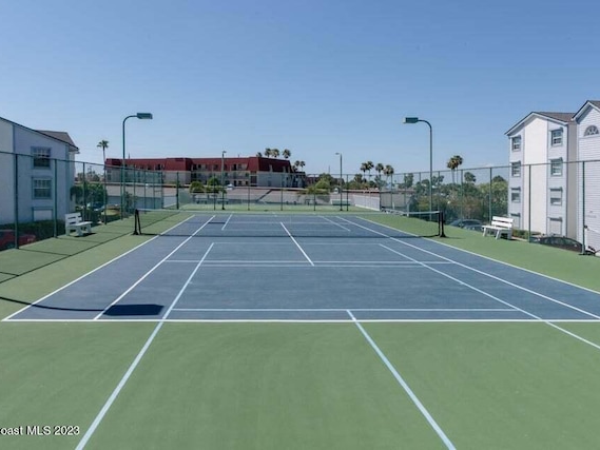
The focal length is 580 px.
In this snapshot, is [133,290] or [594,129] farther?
[594,129]

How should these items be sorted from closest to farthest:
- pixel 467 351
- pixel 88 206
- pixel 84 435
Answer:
pixel 84 435 → pixel 467 351 → pixel 88 206

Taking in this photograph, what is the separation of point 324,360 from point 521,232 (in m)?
22.2

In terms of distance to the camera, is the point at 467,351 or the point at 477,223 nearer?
the point at 467,351

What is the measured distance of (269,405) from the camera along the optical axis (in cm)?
591

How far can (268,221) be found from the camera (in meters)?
33.5

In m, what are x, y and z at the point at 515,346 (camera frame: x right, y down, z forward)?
(3.04, 1.72, 8.24)

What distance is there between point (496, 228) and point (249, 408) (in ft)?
67.9

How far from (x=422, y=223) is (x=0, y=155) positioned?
2390 cm

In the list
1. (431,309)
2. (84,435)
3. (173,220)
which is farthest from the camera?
(173,220)

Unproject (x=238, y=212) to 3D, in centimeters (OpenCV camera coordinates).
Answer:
(-454, -94, 4273)

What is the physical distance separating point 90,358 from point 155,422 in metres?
2.27

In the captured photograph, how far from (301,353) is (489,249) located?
575 inches

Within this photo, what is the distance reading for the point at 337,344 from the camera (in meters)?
8.21

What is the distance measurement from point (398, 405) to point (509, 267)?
37.5 feet

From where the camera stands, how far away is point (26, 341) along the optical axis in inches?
316

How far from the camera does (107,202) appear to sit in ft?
97.9

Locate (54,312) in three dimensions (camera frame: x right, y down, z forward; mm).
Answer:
(-4245, 1513, 9904)

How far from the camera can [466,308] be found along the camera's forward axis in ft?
35.2

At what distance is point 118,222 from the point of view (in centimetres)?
2982

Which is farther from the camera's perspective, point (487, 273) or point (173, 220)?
point (173, 220)

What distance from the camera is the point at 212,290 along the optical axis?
1216 centimetres

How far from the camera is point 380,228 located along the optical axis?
98.9ft
